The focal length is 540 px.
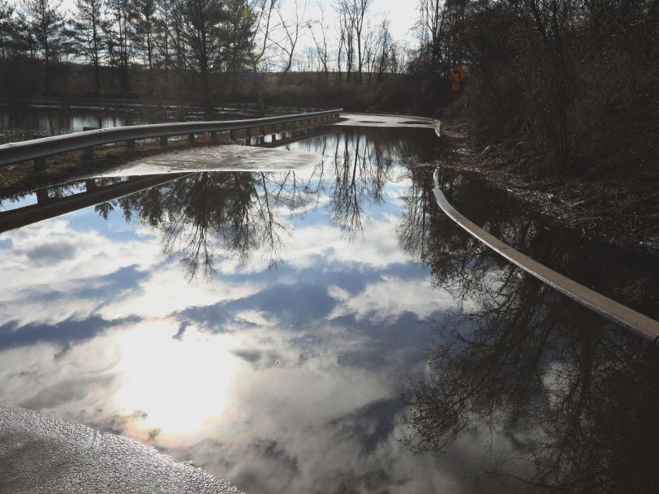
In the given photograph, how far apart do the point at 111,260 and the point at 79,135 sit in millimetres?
7859

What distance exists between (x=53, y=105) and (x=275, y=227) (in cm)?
5355

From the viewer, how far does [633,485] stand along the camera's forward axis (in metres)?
2.89

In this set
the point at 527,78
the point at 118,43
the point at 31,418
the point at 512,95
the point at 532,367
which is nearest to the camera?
the point at 31,418

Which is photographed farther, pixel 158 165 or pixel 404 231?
pixel 158 165

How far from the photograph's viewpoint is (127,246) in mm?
7446

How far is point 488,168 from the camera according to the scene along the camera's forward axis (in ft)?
52.2

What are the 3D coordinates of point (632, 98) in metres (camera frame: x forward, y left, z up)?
(10.42, -5.86, 2.87)

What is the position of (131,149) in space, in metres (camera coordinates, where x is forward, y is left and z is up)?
(16.94, 6.19, 3.05)

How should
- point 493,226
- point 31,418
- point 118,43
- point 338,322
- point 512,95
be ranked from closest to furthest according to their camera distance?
point 31,418 → point 338,322 → point 493,226 → point 512,95 → point 118,43

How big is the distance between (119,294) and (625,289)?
17.9 ft

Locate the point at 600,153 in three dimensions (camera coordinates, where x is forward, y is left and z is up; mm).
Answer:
(11184, -5612, 1936)

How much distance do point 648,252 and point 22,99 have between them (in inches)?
2285

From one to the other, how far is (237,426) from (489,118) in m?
21.1

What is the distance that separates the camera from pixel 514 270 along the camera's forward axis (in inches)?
263

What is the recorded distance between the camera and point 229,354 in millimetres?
4363

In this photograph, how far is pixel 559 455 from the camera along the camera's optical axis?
124 inches

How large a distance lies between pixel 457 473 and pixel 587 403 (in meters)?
1.32

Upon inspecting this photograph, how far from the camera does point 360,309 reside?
5512 mm

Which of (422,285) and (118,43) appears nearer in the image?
(422,285)

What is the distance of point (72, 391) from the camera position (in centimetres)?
373

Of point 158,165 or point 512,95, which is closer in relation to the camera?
point 158,165

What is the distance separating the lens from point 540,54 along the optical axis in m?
12.6
